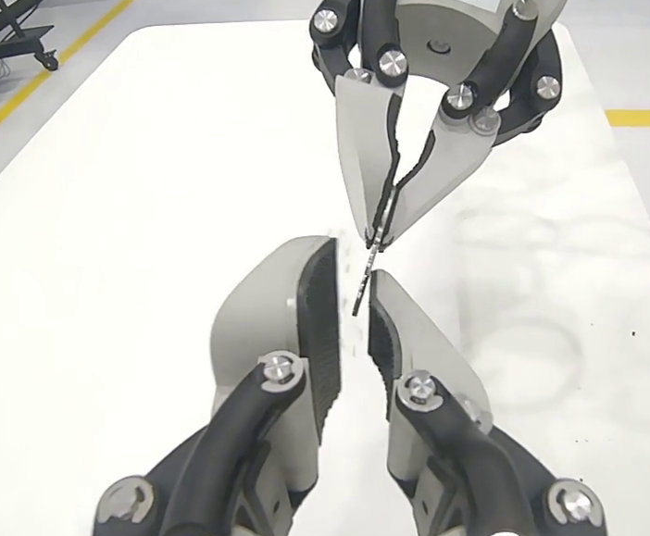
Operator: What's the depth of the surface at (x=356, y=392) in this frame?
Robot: 25.9 centimeters or so.
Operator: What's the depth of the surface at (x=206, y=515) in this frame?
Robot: 6.5 centimeters or so.
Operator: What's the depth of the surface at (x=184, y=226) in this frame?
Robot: 36.9 centimeters or so.
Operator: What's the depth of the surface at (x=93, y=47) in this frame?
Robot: 246.0 centimeters or so.
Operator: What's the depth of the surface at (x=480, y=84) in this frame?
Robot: 15.5 centimeters or so.
